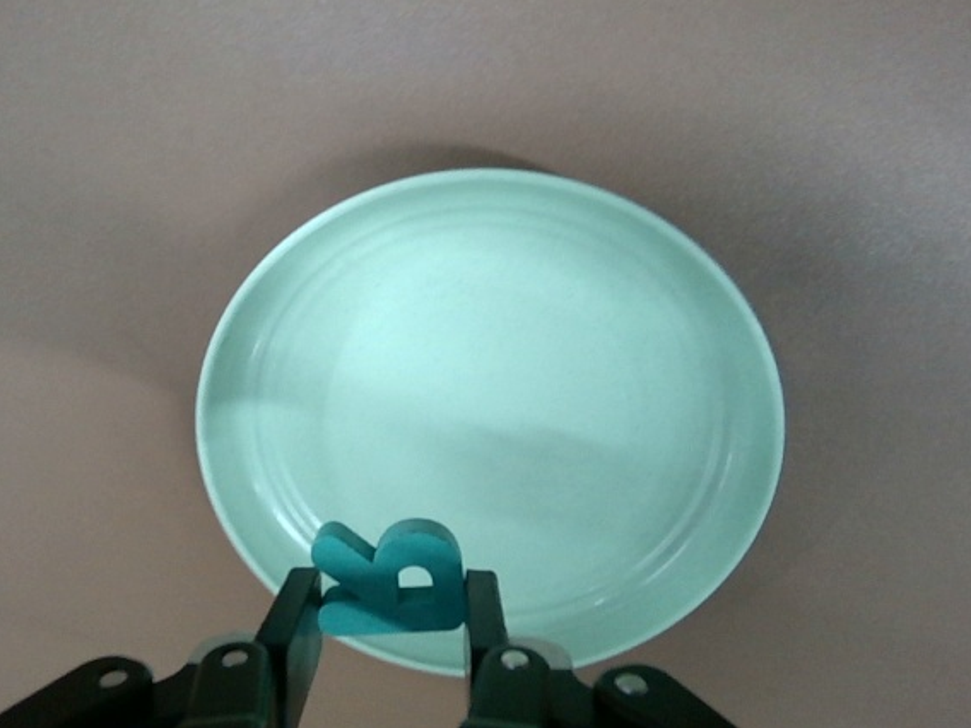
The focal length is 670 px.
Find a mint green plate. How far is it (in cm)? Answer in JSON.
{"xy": [501, 356], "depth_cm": 23.5}
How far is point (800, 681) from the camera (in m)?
0.29
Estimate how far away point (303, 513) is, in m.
0.26
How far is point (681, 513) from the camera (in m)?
0.25
